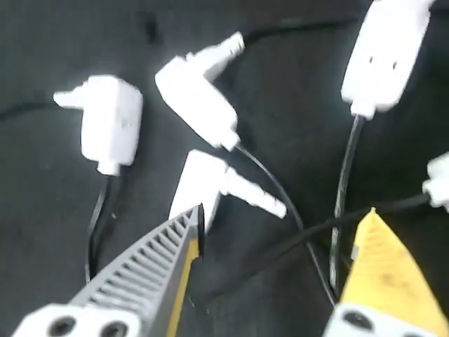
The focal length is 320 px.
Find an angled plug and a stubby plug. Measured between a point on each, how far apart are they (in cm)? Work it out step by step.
Angled plug: at (197, 102), depth ≈ 17.6 cm
Stubby plug: at (109, 123), depth ≈ 18.5 cm
Offset in the image plane ≈ 5.3 cm
Depth offset = 18.5 - 17.6 = 0.9 cm
Distance = √(offset in the image plane² + depth offset²) = √(5.3² + 0.9²) = 5.4 cm
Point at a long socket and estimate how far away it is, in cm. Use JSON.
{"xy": [385, 53], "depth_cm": 16.2}
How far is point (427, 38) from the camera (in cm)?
17.9
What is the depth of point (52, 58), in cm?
22.7
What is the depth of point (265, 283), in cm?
18.4
